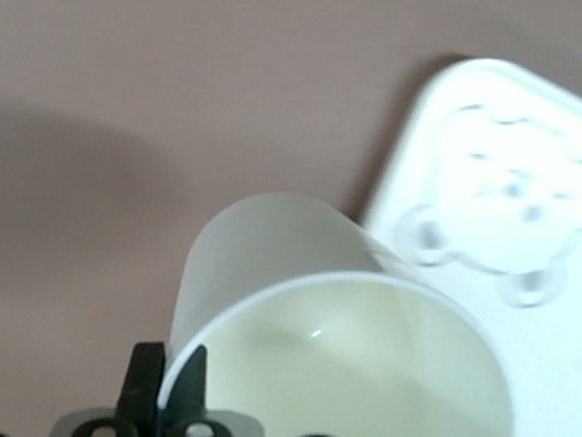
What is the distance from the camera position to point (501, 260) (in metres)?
0.351

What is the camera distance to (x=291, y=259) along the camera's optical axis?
0.142m

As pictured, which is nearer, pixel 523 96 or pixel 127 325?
pixel 127 325

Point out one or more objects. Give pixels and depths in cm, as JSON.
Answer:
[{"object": "white cup", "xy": [343, 363], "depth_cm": 21.0}]

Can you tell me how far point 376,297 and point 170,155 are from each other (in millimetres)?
128

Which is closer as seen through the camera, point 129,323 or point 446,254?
point 129,323

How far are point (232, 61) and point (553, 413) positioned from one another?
250 millimetres

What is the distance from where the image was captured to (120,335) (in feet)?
1.011

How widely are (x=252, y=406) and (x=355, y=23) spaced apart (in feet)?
0.600

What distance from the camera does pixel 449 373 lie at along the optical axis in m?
0.174

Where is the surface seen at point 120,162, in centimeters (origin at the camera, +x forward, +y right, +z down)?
(29.1, -7.6, -2.5)

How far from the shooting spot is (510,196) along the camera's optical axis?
1.128 ft

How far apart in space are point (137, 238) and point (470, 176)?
0.530ft

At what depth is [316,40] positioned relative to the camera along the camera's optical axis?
0.997 feet

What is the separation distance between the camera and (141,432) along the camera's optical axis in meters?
0.125

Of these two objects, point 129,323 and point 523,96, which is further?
point 523,96

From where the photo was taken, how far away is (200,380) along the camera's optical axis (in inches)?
5.75

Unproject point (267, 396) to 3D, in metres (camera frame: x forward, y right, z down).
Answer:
(0.207, -0.008, 0.053)
